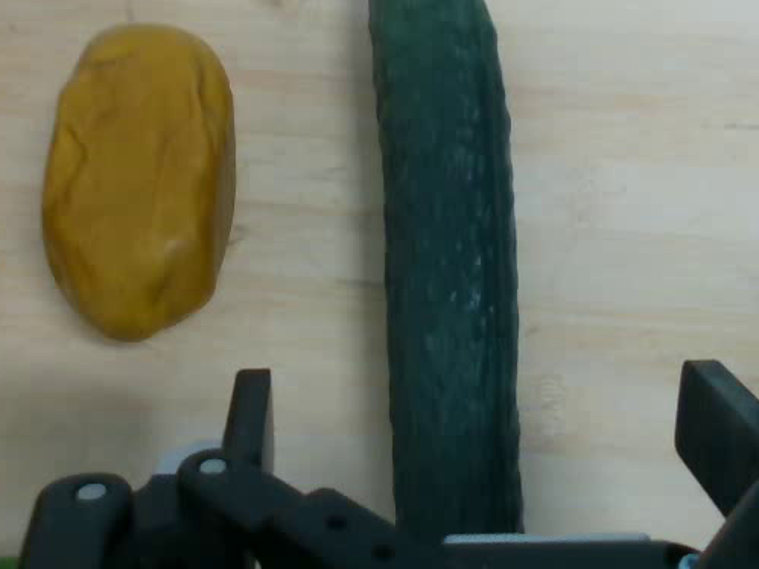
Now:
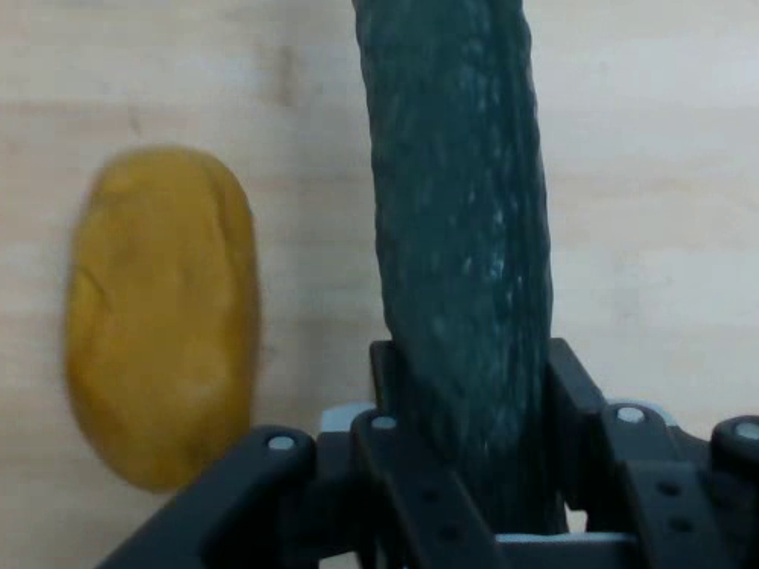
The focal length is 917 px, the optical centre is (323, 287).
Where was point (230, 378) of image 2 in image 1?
[197, 233]
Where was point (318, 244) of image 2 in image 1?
[296, 136]
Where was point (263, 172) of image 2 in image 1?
[249, 66]
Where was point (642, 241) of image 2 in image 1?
[602, 151]
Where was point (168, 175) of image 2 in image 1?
[152, 45]
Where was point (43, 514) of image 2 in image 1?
[19, 365]
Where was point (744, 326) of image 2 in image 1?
[691, 235]
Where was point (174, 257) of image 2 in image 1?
[152, 120]
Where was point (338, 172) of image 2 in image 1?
[320, 70]
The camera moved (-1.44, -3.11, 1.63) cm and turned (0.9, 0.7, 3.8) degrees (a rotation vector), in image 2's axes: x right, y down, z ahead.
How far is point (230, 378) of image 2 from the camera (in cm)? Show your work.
In image 1: (197, 233)
Lens distortion: small
Without the rotation = (197, 233) rotated by (-0.9, -0.7, -3.8) degrees = (183, 256)
Disparity in y = 256 - 378 = -122 px
Pixels from centre = 256 - 287 = -31 px
Depth = (focal length · move down - pixels from centre · move ahead) / disparity = (917 · (-3.11) - (-31) · 1.63) / (-122) = (-2851.87 - (-50.53)) / (-122) = -2801.34 / (-122) = 23.0 cm
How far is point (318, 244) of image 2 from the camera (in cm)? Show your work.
In image 1: (296, 136)
Lens distortion: small
Without the rotation = (296, 136) rotated by (-0.9, -0.7, -3.8) degrees = (275, 153)
Disparity in y = 153 - 244 = -91 px
Pixels from centre = 153 - 287 = -134 px
Depth = (focal length · move down - pixels from centre · move ahead) / disparity = (917 · (-3.11) - (-134) · 1.63) / (-91) = (-2851.87 - (-218.42)) / (-91) = -2633.45 / (-91) = 28.9 cm
